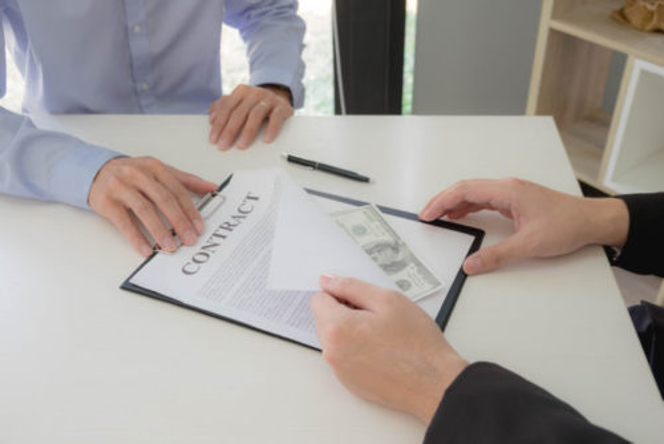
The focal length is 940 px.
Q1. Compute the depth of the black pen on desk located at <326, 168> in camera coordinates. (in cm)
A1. 113.9 centimeters

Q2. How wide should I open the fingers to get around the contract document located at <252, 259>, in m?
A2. 0.169 meters

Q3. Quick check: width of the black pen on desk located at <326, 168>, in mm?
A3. 10 millimeters

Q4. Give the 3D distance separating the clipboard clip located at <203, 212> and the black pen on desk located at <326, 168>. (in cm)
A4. 16.6 centimeters

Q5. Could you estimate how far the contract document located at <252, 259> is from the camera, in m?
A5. 0.984 meters

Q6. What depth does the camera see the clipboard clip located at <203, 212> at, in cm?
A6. 106.3 centimeters

